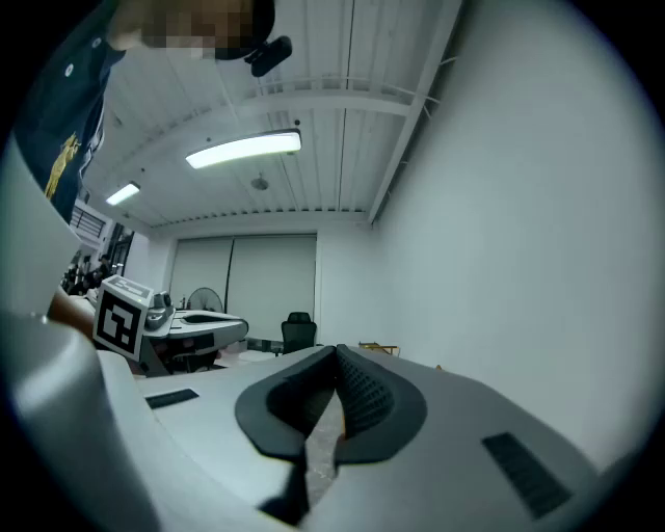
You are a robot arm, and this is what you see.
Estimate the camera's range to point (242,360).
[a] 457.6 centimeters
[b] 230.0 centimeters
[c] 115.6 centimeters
[b]
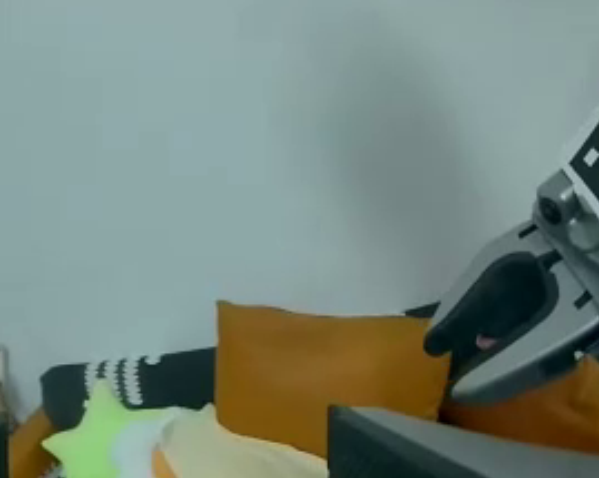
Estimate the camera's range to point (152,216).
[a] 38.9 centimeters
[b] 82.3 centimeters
[b]
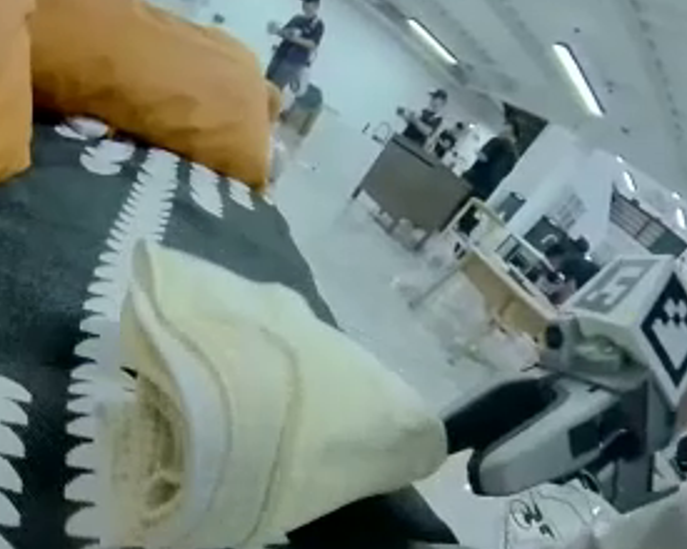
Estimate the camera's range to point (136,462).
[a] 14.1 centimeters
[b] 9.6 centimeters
[a]
